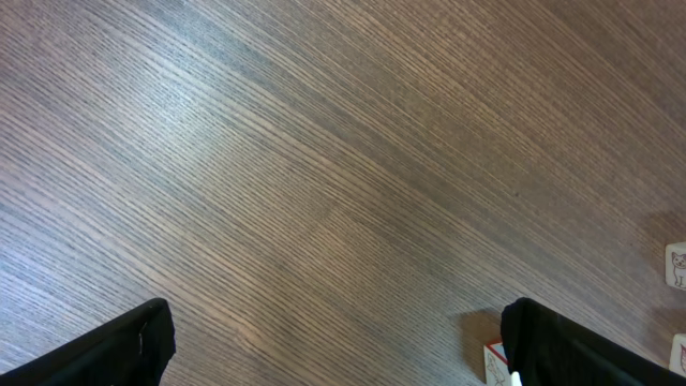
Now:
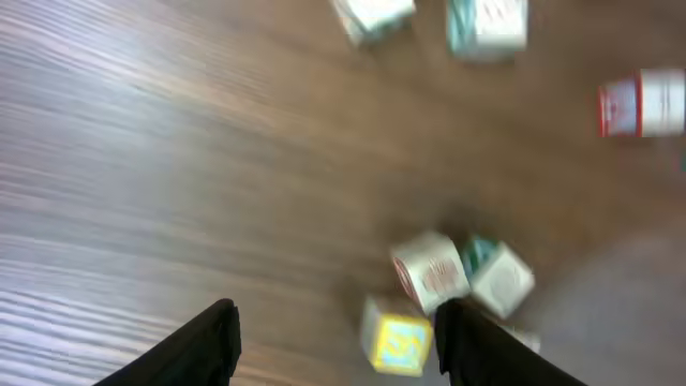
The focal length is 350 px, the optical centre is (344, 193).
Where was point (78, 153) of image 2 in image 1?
out of view
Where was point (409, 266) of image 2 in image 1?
out of view
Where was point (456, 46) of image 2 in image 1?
out of view
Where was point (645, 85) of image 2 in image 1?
out of view
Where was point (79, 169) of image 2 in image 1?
out of view
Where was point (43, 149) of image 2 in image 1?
out of view
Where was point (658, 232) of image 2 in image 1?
out of view
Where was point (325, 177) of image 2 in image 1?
out of view
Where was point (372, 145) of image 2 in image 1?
out of view
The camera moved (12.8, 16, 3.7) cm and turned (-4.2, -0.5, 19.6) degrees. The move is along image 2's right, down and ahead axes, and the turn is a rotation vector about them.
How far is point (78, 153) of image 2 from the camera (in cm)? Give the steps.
In image 1: out of view, so can't triangulate
Estimated depth ≈ 18.0 cm
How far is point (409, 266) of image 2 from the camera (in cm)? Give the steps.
In image 1: out of view, so can't triangulate
Estimated depth ≈ 18.3 cm
